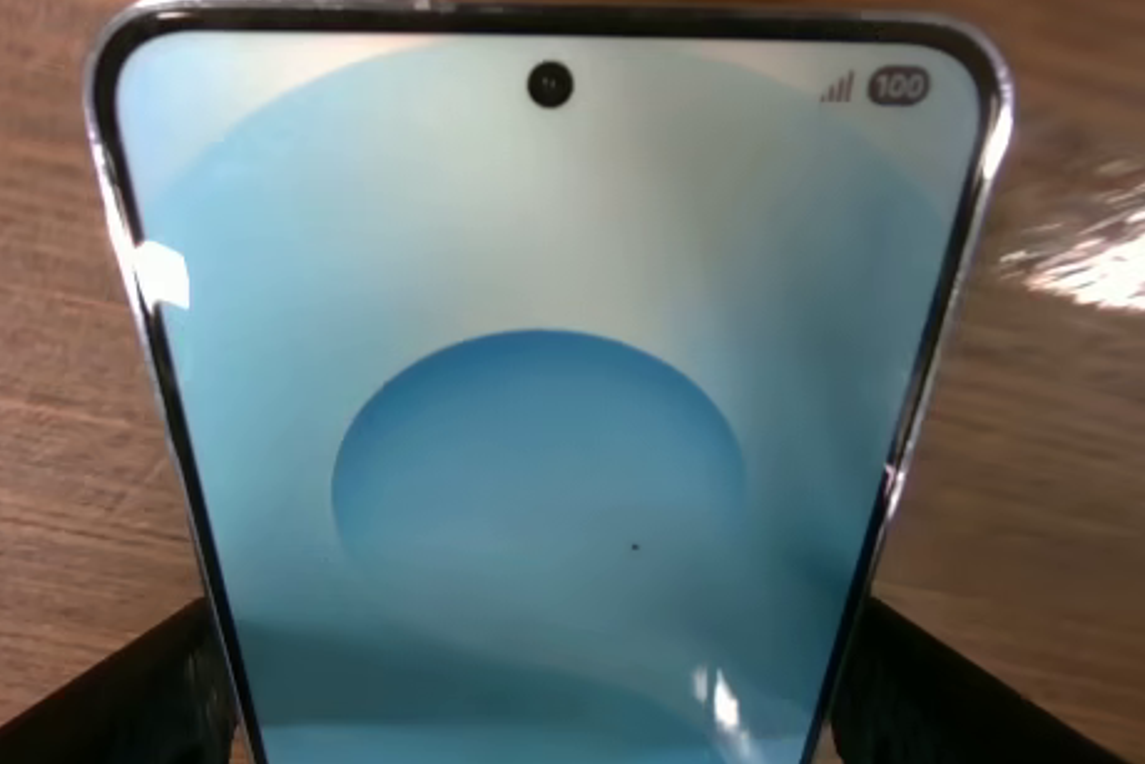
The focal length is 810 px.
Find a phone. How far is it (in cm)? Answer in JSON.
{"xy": [538, 242], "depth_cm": 7.2}
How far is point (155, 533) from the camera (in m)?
0.101
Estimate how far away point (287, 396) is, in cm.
7.6
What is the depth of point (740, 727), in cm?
9.2
